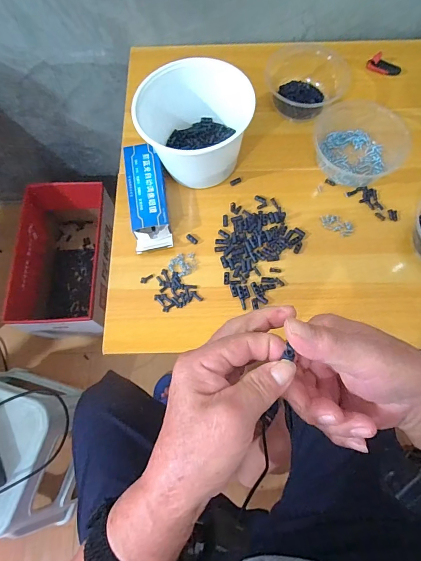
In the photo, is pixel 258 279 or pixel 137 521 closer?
pixel 137 521

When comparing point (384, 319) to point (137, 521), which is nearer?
point (137, 521)

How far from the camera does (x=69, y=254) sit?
3.441ft

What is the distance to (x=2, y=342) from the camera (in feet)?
3.308

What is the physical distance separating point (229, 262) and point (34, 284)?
64.5 centimetres

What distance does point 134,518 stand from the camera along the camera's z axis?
21.1 cm

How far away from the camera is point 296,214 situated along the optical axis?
0.540 metres

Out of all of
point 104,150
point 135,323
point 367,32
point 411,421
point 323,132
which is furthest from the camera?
point 104,150

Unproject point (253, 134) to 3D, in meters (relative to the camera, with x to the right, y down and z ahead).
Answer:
(0.077, -0.258, 0.614)

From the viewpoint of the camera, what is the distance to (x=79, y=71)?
2.386 feet

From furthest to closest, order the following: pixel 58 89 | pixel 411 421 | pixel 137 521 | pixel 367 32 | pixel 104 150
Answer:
pixel 104 150 > pixel 58 89 > pixel 367 32 > pixel 411 421 > pixel 137 521

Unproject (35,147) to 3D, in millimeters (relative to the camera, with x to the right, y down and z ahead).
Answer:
(-482, -365, 952)

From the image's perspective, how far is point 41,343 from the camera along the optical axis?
1.001m

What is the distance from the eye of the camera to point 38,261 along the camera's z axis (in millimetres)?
962

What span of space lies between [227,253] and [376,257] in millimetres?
225

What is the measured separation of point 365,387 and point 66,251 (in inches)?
38.99

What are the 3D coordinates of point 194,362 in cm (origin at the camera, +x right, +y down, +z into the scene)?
(-1.0, 5.4, 22.9)

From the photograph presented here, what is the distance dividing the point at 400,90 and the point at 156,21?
459mm

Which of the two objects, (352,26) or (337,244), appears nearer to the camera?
(337,244)

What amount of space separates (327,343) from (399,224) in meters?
0.402

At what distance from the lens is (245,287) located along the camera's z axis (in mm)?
503

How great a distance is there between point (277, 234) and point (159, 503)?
1.316ft

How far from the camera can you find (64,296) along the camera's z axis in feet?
3.380
